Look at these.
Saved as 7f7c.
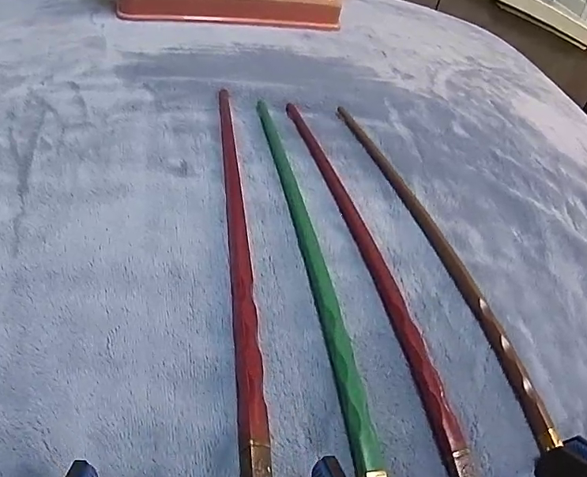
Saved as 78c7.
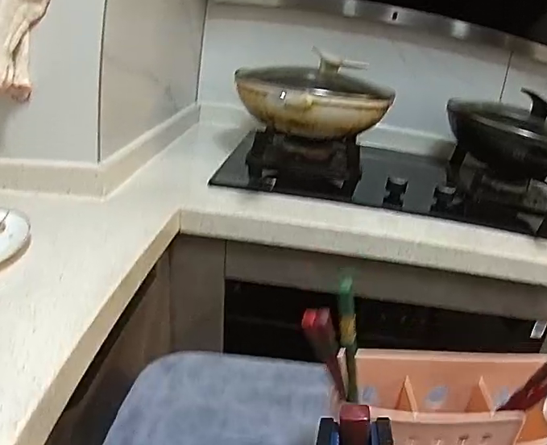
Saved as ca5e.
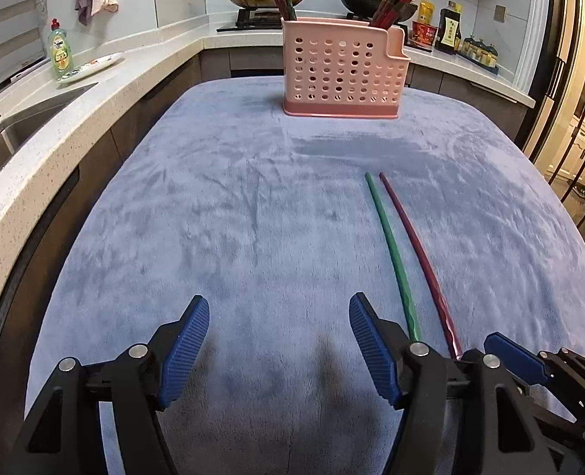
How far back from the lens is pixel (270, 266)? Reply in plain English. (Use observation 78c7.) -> Roughly 0.809 m.
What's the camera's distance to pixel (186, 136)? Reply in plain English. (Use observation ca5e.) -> Approximately 0.319 m.
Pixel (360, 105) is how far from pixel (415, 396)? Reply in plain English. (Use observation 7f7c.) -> About 0.192 m.
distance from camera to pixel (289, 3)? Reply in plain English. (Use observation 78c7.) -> About 1.136 m.
